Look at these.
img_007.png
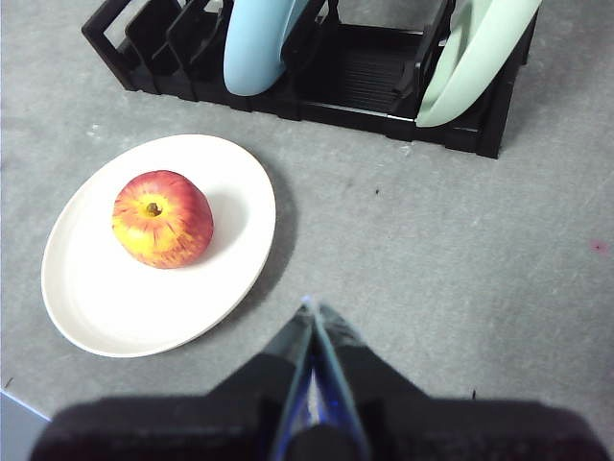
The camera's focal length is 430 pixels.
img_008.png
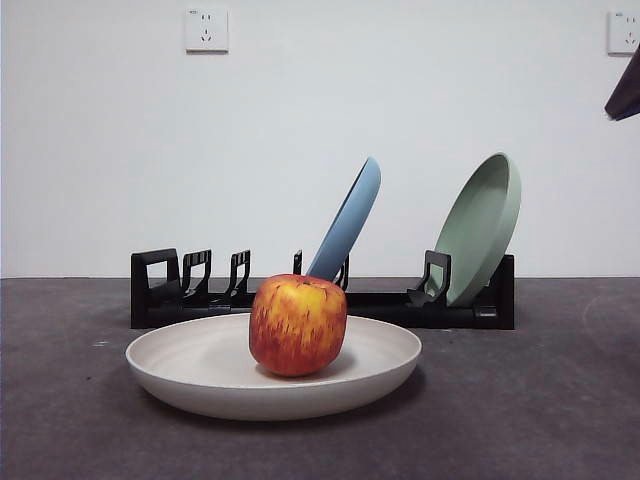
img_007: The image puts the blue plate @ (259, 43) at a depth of 30.5 cm.
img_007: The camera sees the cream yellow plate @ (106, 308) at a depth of 34.4 cm.
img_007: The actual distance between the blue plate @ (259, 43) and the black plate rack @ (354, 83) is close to 13.2 cm.
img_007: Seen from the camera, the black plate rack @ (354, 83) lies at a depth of 41.2 cm.
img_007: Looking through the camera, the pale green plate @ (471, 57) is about 23.5 cm away.
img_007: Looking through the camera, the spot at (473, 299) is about 29.7 cm away.
